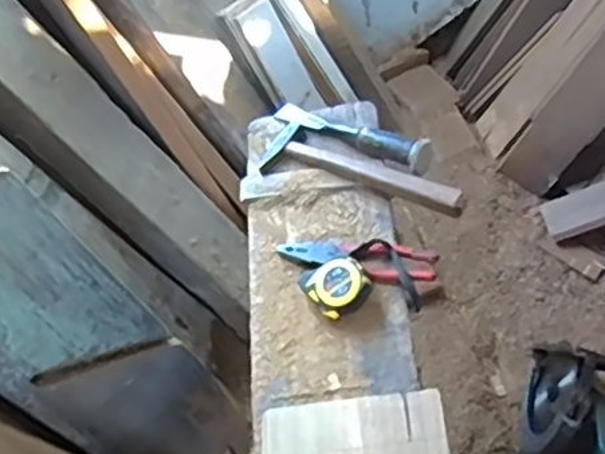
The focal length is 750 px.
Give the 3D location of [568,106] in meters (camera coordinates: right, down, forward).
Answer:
(0.526, -0.237, 1.436)

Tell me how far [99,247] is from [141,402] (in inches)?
9.28

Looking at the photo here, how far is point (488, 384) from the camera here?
140.8cm

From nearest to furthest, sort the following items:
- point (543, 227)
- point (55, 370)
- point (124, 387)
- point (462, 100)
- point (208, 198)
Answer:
point (55, 370) < point (124, 387) < point (208, 198) < point (543, 227) < point (462, 100)

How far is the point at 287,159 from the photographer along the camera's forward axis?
101.0 centimetres

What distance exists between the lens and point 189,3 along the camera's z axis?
4.200 ft

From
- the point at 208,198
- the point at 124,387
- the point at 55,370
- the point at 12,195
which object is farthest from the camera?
the point at 208,198

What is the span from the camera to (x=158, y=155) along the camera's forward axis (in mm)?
1207

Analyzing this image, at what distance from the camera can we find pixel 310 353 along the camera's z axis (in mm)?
875

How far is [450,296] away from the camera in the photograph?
1.483m

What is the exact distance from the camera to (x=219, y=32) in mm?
1326

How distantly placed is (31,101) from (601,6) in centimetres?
98.4

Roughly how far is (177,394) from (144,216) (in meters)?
0.274

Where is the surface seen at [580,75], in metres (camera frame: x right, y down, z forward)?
(0.532, -0.288, 1.381)

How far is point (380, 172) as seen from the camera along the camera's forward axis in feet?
3.127

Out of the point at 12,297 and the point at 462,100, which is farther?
the point at 462,100

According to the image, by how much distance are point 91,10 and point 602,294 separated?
1.072 m

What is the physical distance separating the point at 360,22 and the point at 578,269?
705mm

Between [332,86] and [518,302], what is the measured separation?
56.7 centimetres

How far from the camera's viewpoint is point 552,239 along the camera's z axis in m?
1.492

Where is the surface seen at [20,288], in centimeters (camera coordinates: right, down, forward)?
(-33.3, 6.9, 93.7)

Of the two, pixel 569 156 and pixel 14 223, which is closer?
pixel 14 223

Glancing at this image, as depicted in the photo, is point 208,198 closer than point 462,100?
Yes
